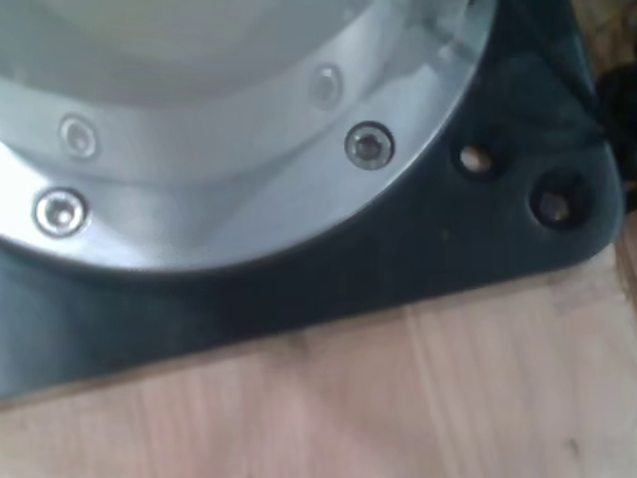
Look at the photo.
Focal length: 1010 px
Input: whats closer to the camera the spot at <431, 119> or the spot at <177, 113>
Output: the spot at <177, 113>
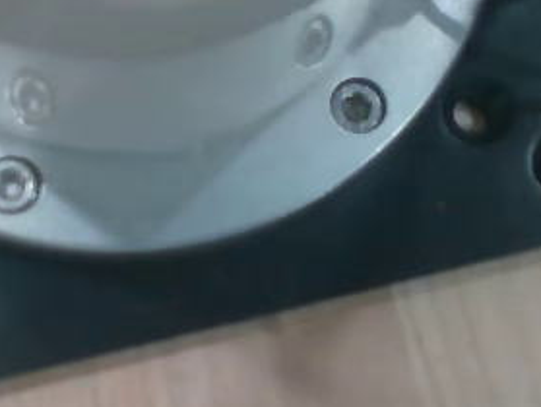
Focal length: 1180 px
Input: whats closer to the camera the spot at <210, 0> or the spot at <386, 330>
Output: the spot at <210, 0>
